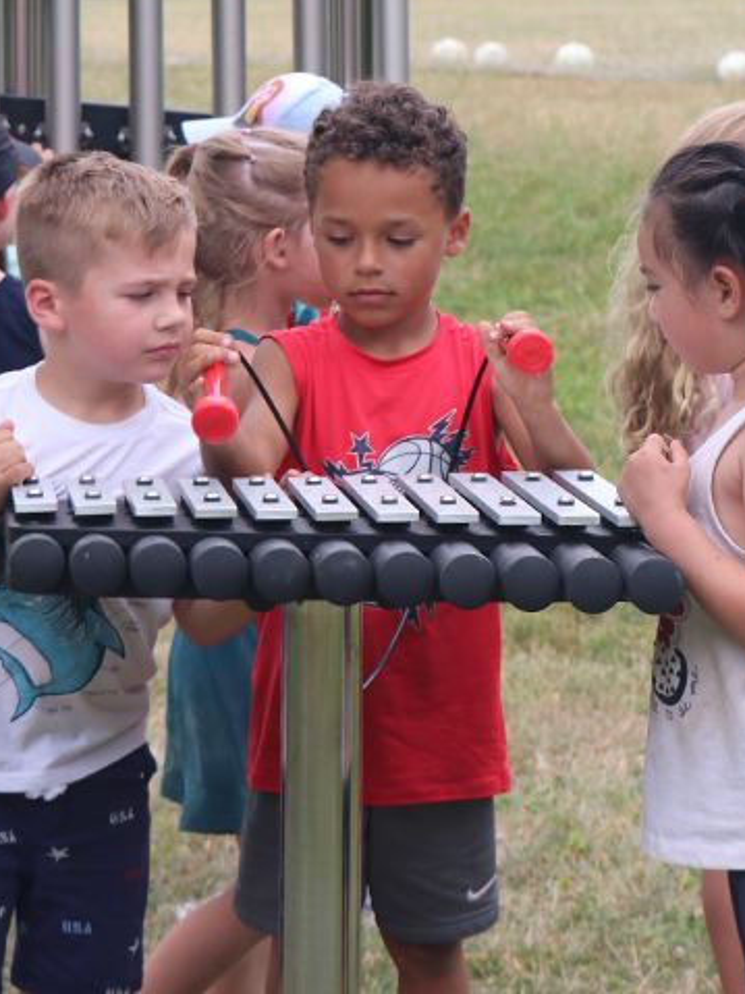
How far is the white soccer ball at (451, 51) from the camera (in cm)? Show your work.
Edges: (429, 52), (469, 52)
Actual size ≈ 36.0 cm
Size in pixels = 469 - 429 = 40 px
Focal length ≈ 2200 px
Distance from the camera = focal length × actual size / size in pixels = 2200 × 36.0 / 40 = 1980.0 cm
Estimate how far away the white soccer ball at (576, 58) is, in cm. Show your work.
Edges: (554, 56), (594, 56)
Actual size ≈ 35.3 cm
Size in pixels = 594 - 554 = 40 px
Distance from the camera = focal length × actual size / size in pixels = 2200 × 35.3 / 40 = 1941.5 cm
